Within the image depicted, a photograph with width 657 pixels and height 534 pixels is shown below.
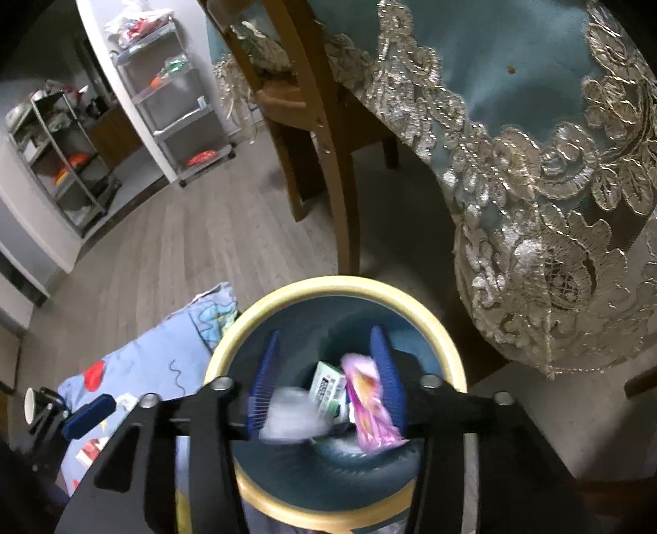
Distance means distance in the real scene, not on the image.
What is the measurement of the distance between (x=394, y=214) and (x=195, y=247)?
669 mm

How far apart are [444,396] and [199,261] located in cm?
83.7

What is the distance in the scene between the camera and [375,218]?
2.285 feet

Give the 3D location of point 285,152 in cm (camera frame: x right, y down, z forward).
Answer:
(-10.8, -28.9, 59.5)

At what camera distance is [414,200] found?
70.4cm

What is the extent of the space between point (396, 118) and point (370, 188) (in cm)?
62.5

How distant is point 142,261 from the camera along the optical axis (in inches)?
34.35

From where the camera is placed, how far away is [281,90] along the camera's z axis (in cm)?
36.1

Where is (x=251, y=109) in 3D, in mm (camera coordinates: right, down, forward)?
(-217, -446, 605)

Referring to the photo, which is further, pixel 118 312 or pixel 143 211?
pixel 143 211

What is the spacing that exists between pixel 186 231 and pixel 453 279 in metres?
0.929

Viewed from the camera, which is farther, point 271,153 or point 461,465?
point 271,153

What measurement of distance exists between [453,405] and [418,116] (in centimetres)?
17.0

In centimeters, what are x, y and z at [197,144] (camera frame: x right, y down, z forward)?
(-71.8, -67.4, 115.8)

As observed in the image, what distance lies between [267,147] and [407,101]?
3.820ft

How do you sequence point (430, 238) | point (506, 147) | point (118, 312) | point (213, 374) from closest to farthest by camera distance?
point (506, 147), point (213, 374), point (430, 238), point (118, 312)

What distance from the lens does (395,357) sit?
9.1cm

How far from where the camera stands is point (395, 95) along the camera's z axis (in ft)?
0.514

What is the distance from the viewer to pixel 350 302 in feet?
0.931

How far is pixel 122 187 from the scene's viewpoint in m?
1.694

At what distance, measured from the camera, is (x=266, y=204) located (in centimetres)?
85.6

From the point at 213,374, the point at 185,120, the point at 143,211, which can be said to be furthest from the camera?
the point at 143,211
